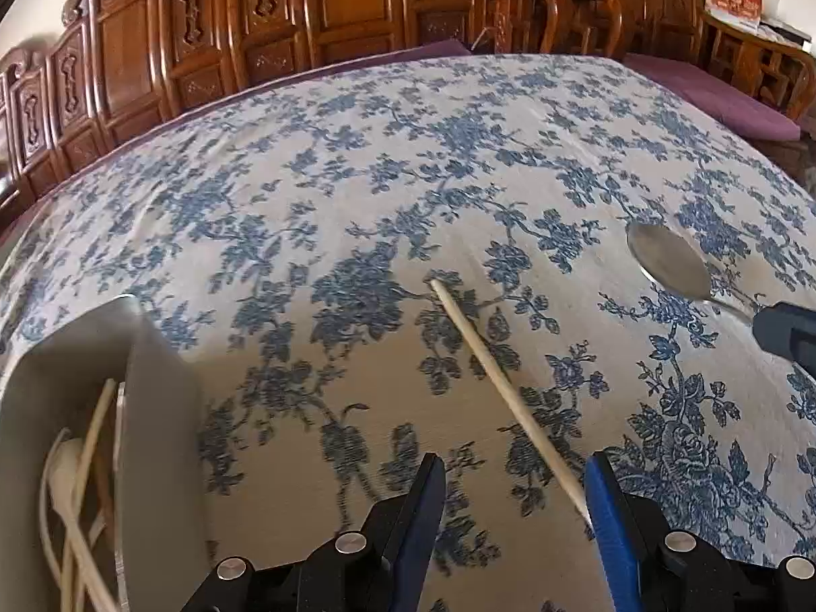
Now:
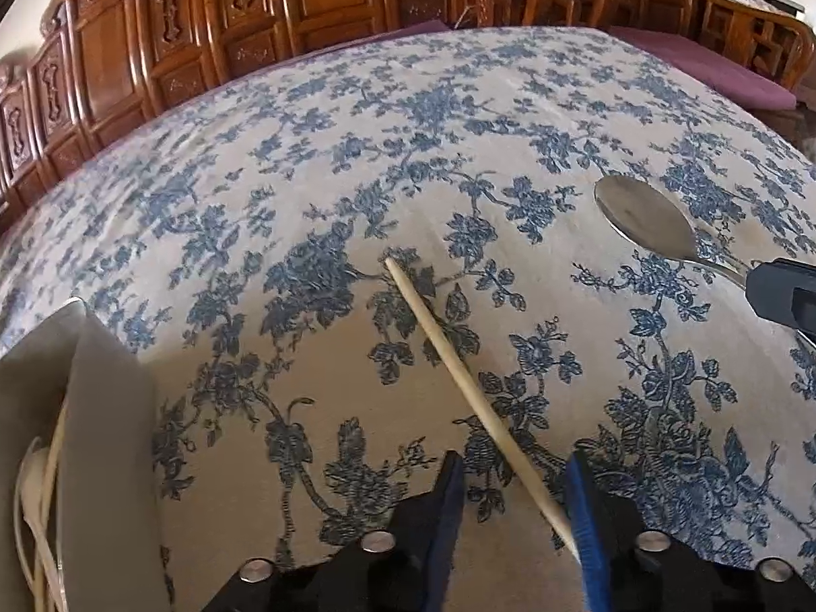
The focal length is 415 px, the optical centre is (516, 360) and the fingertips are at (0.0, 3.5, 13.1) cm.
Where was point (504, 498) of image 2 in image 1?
[544, 496]
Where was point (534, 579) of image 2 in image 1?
[569, 566]
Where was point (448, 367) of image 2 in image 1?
[493, 381]
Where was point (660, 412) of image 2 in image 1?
[675, 425]
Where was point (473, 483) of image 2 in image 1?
[517, 482]
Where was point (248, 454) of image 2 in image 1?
[303, 454]
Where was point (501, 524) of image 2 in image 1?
[542, 518]
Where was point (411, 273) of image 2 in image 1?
[455, 295]
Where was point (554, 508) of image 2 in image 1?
[585, 506]
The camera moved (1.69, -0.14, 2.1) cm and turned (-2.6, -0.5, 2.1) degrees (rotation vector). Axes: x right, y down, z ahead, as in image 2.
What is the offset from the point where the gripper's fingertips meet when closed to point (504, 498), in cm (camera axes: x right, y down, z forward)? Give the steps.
Same point in image 1: (544, 496)
Lens distortion: small
Without the rotation = (544, 496) rotated by (2.6, 0.5, -2.1) degrees = (552, 474)
Parallax in x = 552 - 504 = 48 px
Pixels from centre = 552 - 516 = 36 px
Depth = (focal length * move right - pixels from centre * move ahead) / parallax = (415 * 1.69 - 36 * 2.1) / 48 = (701.35 - 75.6) / 48 = 625.75 / 48 = 13.0 cm
Right of the camera: about -0.4 cm
Down from the camera: about 4.5 cm
From the fingertips = (right, down, depth) - fingertips = (-0.4, 4.5, 13.0) - (0.0, 3.5, 13.1) = (-0.4, 1.0, -0.1) cm
Would closing now pinch that exact spot? yes
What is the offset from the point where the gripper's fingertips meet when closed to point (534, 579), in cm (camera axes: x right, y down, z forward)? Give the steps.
Same point in image 1: (569, 566)
Lens distortion: too large to triangulate
Depth: about 11.3 cm
Right of the camera: about 0.5 cm
Down from the camera: about 6.6 cm
From the fingertips = (right, down, depth) - fingertips = (0.5, 6.6, 11.3) - (0.0, 3.5, 13.1) = (0.5, 3.1, -1.8) cm
Would closing now pinch that exact spot? no
